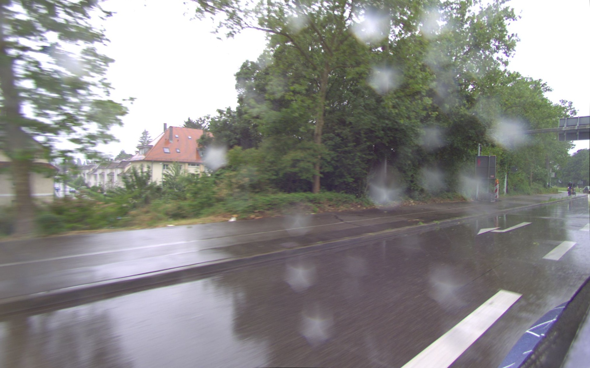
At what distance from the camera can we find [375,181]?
1675 centimetres

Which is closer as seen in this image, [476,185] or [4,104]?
[4,104]

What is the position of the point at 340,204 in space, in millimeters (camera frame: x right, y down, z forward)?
(2146, 984, 13107)

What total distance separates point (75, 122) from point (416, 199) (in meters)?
16.3

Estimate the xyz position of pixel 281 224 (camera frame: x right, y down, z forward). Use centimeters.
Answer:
(-29, 125, 913)

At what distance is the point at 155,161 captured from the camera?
50.1 metres

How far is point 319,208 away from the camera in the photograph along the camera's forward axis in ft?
40.1

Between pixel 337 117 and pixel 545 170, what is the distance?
46.7 metres

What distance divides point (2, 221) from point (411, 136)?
13951 mm

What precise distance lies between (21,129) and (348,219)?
8.91 meters

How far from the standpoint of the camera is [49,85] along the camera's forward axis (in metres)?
6.21

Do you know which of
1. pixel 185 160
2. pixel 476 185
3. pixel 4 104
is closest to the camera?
pixel 4 104

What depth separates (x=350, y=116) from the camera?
45.0 feet

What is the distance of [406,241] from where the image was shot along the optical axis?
16898 mm

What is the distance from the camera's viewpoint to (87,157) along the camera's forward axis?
24.4ft

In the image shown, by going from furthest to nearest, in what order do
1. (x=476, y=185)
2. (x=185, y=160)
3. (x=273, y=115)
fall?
(x=185, y=160)
(x=476, y=185)
(x=273, y=115)

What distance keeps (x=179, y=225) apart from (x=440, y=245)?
59.2 ft

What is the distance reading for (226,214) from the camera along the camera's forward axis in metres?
9.67

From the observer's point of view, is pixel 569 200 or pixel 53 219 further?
pixel 569 200

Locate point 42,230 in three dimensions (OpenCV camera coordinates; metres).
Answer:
(-5.44, 1.06, 6.68)

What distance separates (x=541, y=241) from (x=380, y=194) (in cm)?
843

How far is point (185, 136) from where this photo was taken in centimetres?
5680
